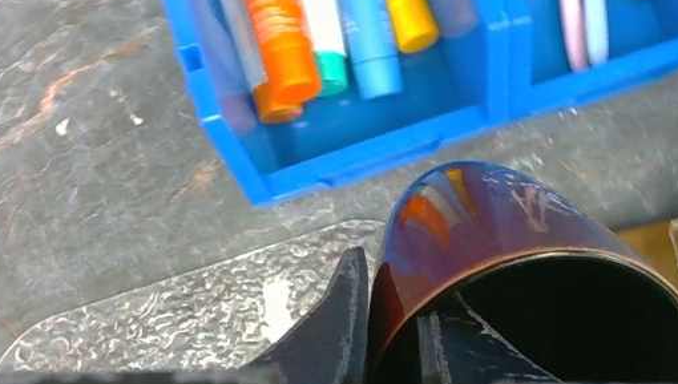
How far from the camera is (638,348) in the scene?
0.122 m

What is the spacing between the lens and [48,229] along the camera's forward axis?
0.385 metres

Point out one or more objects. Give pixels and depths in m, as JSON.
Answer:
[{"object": "brown cup", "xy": [509, 223], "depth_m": 0.113}]

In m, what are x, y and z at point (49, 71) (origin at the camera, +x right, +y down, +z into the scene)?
(-0.186, -0.079, 0.396)

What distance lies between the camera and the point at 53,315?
0.378m

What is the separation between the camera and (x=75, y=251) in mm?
382

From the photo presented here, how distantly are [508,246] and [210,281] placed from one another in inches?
11.58

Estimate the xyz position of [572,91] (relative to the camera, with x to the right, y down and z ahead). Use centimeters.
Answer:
(13.4, -5.8, 31.7)

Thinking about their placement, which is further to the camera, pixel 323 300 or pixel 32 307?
pixel 32 307

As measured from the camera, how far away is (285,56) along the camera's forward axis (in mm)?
325

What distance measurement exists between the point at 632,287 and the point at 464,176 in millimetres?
47

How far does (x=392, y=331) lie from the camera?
0.299 ft

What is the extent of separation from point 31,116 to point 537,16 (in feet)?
1.109

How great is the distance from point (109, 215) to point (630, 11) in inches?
14.57

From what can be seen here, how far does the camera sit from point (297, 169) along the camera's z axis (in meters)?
0.323

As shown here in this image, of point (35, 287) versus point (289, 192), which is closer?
point (289, 192)

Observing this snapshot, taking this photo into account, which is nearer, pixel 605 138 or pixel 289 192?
pixel 289 192

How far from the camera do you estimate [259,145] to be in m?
0.340
